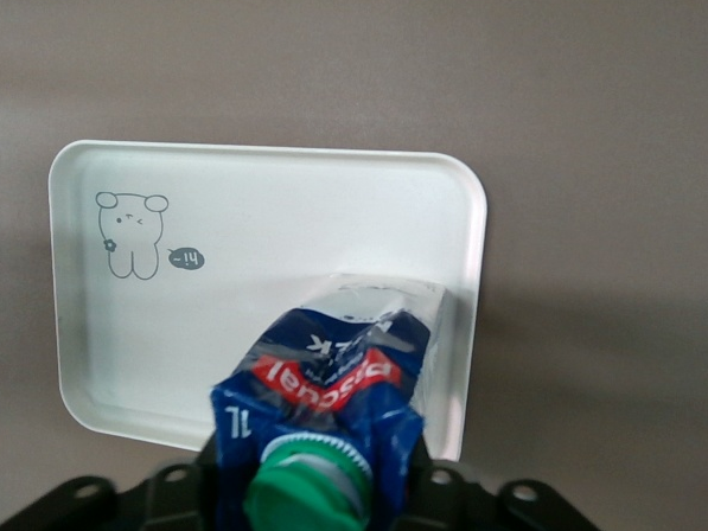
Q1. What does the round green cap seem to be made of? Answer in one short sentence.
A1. The green cap seems to be made of plastic.

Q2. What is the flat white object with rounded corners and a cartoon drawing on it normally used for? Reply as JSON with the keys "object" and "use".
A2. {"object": "tray", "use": "holding or carrying items"}

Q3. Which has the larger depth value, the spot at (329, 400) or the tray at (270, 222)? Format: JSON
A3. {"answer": "tray"}

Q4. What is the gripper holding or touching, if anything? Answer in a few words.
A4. A blue and white package with a green cap

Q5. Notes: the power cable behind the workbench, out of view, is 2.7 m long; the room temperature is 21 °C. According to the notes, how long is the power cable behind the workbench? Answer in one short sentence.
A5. The power cable is 2.7 m long.

